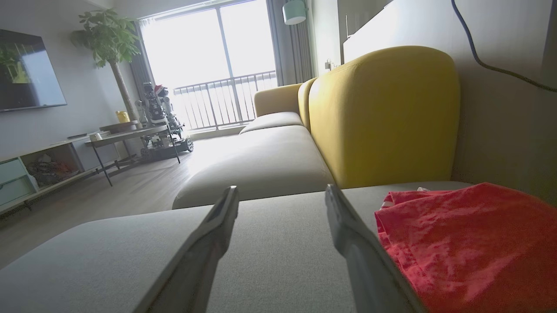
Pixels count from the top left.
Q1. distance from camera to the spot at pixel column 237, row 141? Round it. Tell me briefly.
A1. The depth is 135 centimeters.

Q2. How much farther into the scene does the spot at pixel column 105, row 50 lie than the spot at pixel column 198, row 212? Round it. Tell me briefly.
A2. Roughly 226 centimeters farther from the camera.

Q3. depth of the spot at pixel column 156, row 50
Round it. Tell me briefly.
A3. 374 centimeters.

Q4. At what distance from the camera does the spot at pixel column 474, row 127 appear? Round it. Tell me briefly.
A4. Roughly 51 centimeters.

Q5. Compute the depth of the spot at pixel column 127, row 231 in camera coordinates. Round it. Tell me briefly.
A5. I'd say 47 centimeters.

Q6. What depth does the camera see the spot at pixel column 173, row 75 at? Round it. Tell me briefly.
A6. The spot at pixel column 173, row 75 sits about 388 centimeters away.

